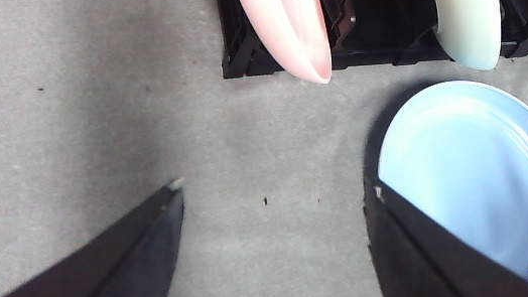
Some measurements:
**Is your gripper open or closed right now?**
It is open.

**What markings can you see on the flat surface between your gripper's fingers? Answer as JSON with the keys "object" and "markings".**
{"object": "flat surface", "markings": "a few small dark specks"}

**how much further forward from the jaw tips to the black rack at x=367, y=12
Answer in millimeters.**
Roughly 314 millimeters.

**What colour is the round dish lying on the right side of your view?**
The round dish is light blue.

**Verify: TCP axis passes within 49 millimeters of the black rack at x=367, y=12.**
No.

